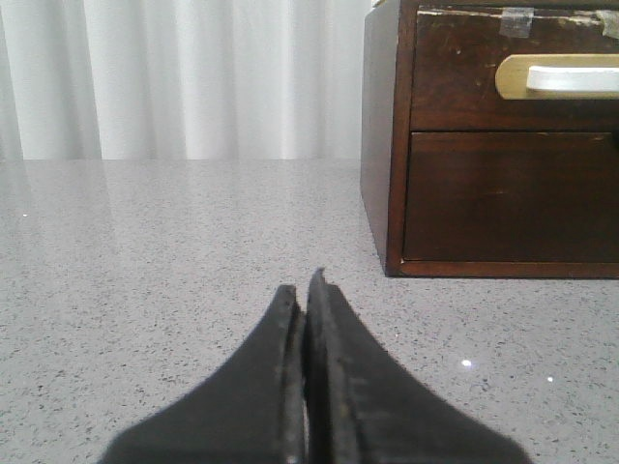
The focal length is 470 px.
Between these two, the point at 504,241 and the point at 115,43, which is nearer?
the point at 504,241

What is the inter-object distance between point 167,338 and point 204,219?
8.84 inches

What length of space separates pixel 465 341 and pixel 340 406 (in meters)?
0.254

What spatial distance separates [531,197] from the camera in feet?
1.142

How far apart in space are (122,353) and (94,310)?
0.208ft

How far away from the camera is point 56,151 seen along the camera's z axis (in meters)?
0.780

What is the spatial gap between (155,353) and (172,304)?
0.058 metres

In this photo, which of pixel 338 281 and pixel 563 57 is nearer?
pixel 563 57

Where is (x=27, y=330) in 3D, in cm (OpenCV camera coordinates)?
(-18.3, 7.8, 31.0)

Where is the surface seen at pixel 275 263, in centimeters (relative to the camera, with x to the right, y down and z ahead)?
(-3.0, 4.5, 40.2)

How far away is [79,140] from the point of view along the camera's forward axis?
773 millimetres

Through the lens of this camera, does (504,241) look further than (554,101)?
Yes

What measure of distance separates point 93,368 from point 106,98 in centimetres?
58.0

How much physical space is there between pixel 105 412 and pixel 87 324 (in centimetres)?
9.4

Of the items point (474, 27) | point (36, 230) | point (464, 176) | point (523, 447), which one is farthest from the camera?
point (36, 230)

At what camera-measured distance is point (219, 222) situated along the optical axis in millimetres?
500

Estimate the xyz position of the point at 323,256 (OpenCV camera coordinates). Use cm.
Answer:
(1.2, 4.0, 41.4)

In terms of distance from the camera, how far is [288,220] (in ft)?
1.654

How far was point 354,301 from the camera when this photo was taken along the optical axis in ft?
1.113

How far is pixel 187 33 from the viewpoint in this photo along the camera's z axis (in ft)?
2.344

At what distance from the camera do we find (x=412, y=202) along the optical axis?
353 mm

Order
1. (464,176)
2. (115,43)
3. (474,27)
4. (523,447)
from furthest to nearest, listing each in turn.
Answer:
(115,43)
(464,176)
(474,27)
(523,447)

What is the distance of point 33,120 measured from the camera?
76.1 cm
